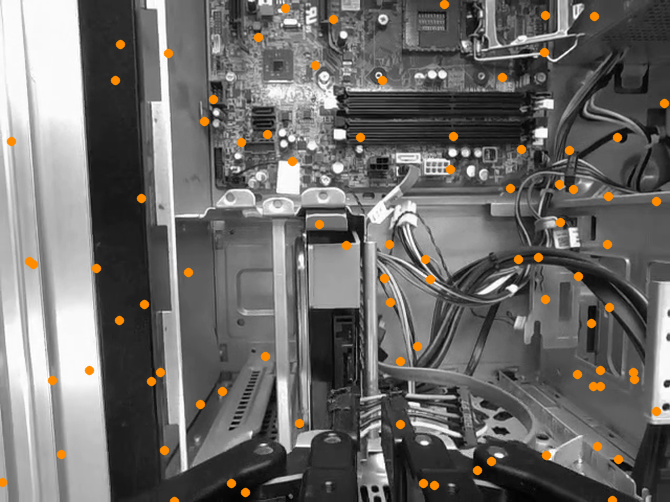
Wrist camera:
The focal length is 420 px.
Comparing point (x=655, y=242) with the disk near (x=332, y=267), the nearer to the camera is the disk near (x=332, y=267).
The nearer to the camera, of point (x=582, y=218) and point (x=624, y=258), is point (x=624, y=258).
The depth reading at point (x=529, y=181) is 29.7 centimetres.
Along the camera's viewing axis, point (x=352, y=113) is 28.9 centimetres out.
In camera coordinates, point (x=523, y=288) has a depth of 32.0 centimetres.
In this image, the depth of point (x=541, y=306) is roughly 27.1 centimetres.
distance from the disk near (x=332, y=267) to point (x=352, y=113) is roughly 16.3 centimetres
